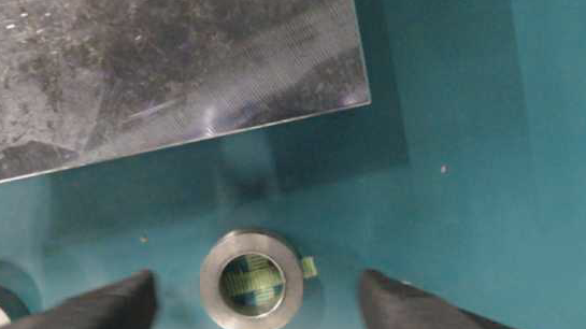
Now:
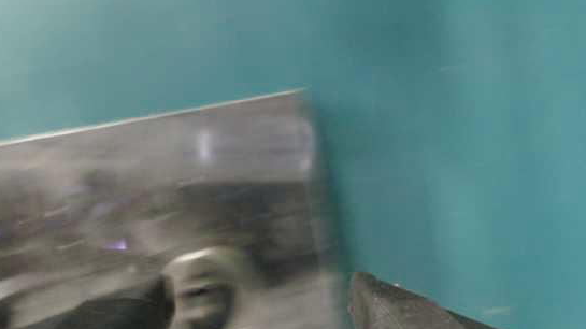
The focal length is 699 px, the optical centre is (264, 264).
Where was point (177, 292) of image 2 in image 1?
moved
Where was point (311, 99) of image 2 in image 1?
out of view
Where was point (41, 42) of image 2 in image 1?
out of view
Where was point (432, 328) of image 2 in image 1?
on the gripper
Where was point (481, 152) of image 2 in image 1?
out of view
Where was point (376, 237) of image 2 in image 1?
out of view
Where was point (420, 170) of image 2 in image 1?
out of view
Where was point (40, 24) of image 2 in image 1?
out of view
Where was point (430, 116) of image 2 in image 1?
out of view
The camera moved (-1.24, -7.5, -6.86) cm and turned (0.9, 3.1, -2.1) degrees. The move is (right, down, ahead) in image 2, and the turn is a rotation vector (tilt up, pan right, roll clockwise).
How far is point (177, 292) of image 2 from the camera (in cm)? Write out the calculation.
Same point in image 1: it moved, so can't triangulate
Depth ≈ 18.6 cm
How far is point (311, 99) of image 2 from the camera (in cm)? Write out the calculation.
Same point in image 1: out of view, so can't triangulate
Depth ≈ 21.4 cm
